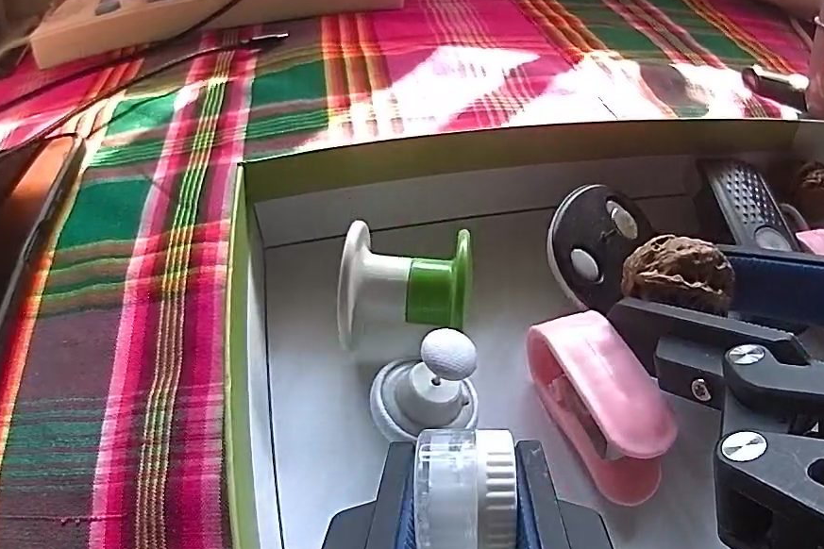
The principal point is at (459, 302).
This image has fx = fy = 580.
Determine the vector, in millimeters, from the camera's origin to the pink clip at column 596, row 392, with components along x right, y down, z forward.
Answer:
30, 18, 126
